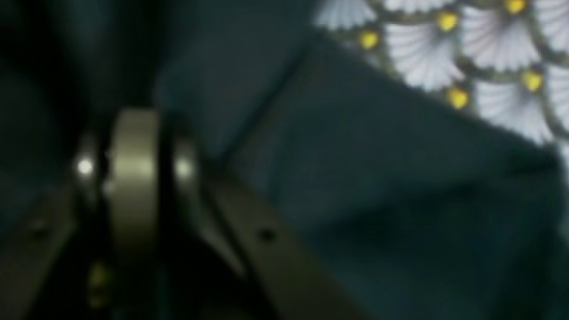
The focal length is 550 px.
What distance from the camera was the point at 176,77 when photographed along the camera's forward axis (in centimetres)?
15.7

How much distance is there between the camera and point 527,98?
0.216 metres

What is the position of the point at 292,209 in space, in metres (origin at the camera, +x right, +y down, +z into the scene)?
(0.002, 0.014, 0.161)

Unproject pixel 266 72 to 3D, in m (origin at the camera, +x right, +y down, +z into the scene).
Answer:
(-0.006, -0.026, 0.169)

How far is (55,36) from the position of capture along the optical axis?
144mm

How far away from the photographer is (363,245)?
168 millimetres

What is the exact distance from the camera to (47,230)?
0.262ft

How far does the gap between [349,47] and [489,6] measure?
0.056 metres

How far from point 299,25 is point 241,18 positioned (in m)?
0.020

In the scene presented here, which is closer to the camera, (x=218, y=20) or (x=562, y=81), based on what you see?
(x=218, y=20)

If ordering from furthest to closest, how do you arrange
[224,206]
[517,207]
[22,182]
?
[517,207]
[22,182]
[224,206]

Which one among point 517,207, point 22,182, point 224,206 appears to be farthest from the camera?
point 517,207

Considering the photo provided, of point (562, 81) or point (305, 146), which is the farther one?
point (562, 81)

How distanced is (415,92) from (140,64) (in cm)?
9.3

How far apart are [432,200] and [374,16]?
0.067 m

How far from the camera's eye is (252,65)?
0.552 feet

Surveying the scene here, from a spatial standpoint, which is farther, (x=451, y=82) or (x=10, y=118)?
(x=451, y=82)

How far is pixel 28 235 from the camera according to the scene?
0.078 m

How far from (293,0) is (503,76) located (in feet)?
0.266

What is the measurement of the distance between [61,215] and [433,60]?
0.154 m

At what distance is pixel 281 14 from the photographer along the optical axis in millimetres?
177

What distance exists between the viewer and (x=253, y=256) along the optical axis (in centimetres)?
7.8

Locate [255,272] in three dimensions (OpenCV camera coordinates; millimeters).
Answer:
(-4, 16, 76)
